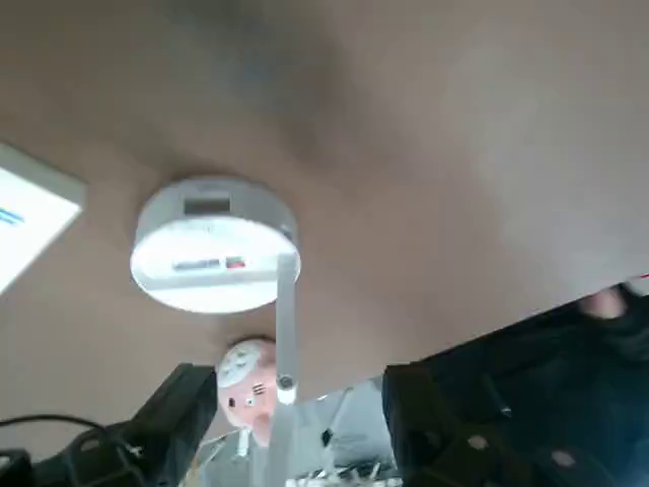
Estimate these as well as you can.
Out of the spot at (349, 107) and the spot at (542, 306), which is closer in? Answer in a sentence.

Between the spot at (349, 107) and the spot at (542, 306), the one that comes first in depth is the spot at (349, 107).

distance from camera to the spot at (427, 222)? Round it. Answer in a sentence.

The range from the camera to the spot at (427, 222) is 33 cm.

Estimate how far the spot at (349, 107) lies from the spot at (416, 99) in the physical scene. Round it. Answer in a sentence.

The spot at (349, 107) lies at a distance from the spot at (416, 99) of about 4 cm.

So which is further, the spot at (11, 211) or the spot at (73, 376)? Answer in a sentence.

Of the spot at (11, 211) and the spot at (73, 376), the more distant from the viewpoint is the spot at (73, 376).

